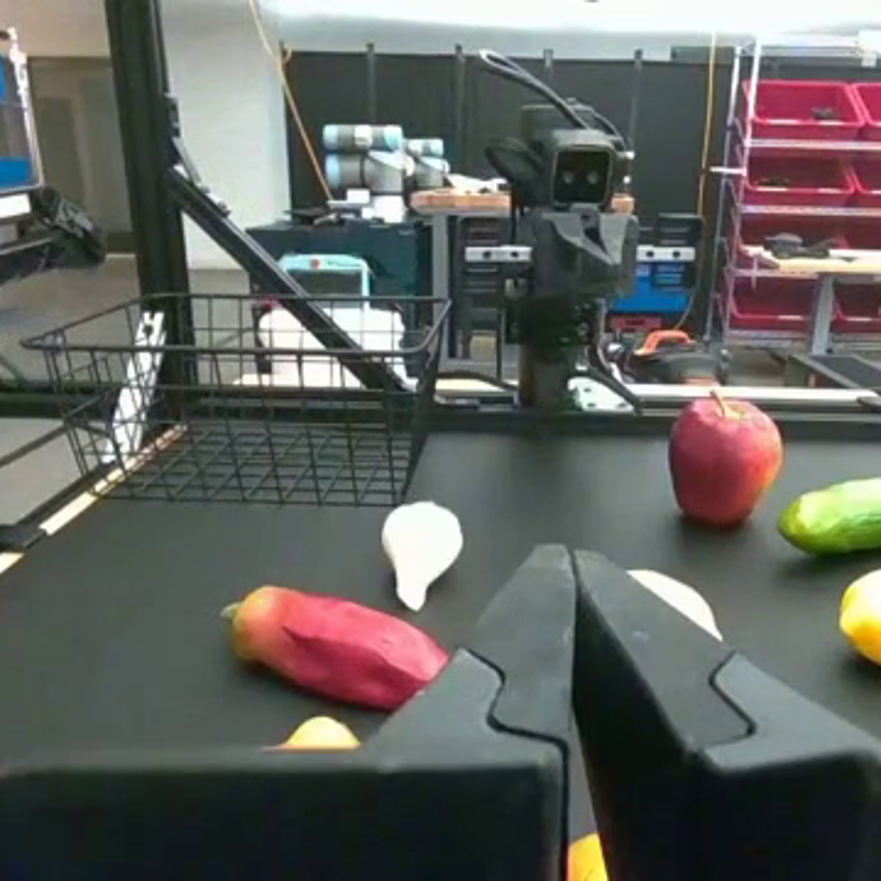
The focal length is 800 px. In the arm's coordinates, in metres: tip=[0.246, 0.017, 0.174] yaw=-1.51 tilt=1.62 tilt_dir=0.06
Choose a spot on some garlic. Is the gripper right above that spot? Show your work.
Garlic: at (424, 537)
Spot straight below the gripper: below the picture
Offset right in the picture ~ -0.058 m
Offset up in the picture ~ 0.343 m
Picture right, in the arm's axes = (cos(yaw), sin(yaw)) = (cos(-1.51), sin(-1.51)) = (0.061, -0.998)
Picture up, in the arm's axes = (-sin(yaw), cos(yaw)) = (0.998, 0.061)
Move = offset right * picture right + offset up * picture up = -0.058 * (0.061, -0.998) + 0.343 * (0.998, 0.061) = (0.339, 0.079) m
Goal = tip + move = (0.246, 0.017) + (0.339, 0.079) = (0.585, 0.096) m
Distance to move = sqrt(0.339**2 + 0.079**2) = 0.348 m
Lined up (within 0.02 m)? 0.348 >= 0.02, so no
